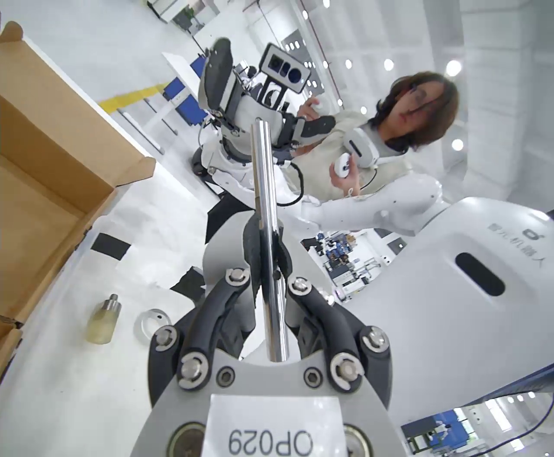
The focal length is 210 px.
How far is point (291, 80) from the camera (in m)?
0.27
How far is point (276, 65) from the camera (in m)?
0.26
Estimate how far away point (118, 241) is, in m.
0.24
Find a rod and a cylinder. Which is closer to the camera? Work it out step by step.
Rod: at (265, 186), depth ≈ 12.5 cm
Cylinder: at (104, 320), depth ≈ 23.0 cm
Depths: 12.5 < 23.0
Answer: rod
